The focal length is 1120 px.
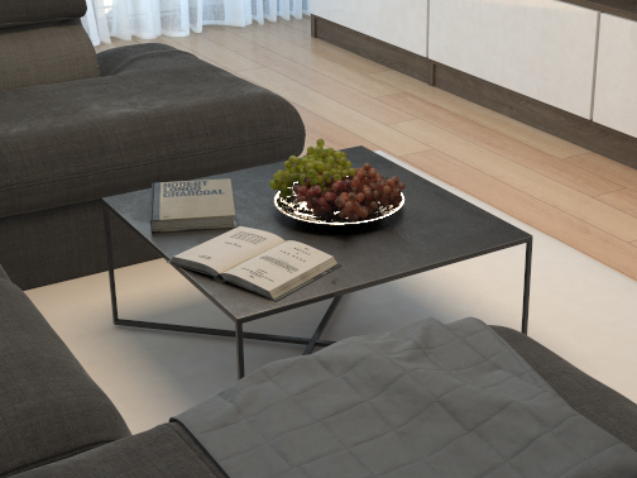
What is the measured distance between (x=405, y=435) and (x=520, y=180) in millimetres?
2219

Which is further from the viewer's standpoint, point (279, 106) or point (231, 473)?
point (279, 106)

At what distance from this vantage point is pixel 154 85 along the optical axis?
3246mm

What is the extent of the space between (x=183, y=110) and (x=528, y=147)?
1441mm

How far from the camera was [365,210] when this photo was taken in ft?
7.96

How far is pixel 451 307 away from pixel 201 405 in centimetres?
122

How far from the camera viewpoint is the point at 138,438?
1.62 meters

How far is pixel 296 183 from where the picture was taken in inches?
100

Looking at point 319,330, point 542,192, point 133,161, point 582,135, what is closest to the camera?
point 319,330

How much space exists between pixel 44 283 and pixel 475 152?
1.62m

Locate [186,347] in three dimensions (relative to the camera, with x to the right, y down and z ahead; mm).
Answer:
(-303, 249, 2660)

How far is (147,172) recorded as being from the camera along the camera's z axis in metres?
2.97

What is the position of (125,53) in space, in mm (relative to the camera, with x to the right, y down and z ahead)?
(-619, -599, 3670)

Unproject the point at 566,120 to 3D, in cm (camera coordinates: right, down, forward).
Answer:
(90, -43, 398)

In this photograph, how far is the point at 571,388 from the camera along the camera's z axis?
1.68 meters

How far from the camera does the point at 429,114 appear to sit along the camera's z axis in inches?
170

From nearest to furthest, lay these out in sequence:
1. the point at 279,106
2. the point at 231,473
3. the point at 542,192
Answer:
the point at 231,473 < the point at 279,106 < the point at 542,192

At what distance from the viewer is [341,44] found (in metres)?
5.26

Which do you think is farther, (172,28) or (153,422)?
(172,28)

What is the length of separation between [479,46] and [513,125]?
0.36 metres

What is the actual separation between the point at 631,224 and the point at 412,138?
3.33 ft

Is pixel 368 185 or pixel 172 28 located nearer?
pixel 368 185

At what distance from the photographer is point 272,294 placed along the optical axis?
7.01 ft
